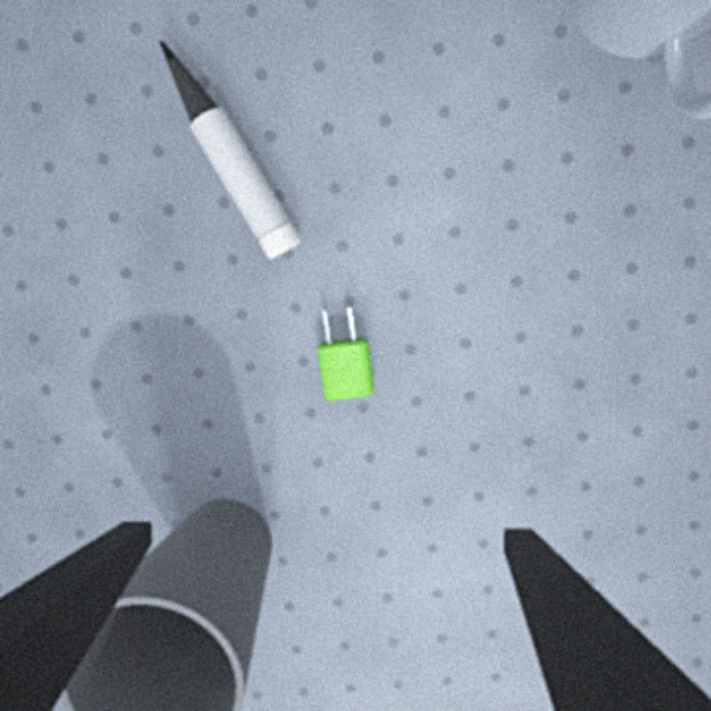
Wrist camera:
> Would the hand remain short of the cup @ (168, 642) following a 76 mm forward move along its axis? True or false?
True
> I'm the arm. In my wrist camera, how far is the marker above or below where I'm pointing (millimeters)?
95 mm up
> Nearest to the fingers out of the charger and the spot at pixel (316, 623)?
The charger
> Does the TCP fall short of the marker after 75 mm along its heading? True or false?
True
> tool tip to the spot at pixel (591, 111), in tool frame
In millimeters, please.
112 mm right, 120 mm up, 195 mm forward
> For alignment with the marker, would you move the gripper left or right?
Left
> How much lateral travel brings the tool tip in line with the cup @ (168, 642) (millimeters)?
93 mm left
> Relative to where the hand is now, is the spot at pixel (196, 291) left or right?
Left
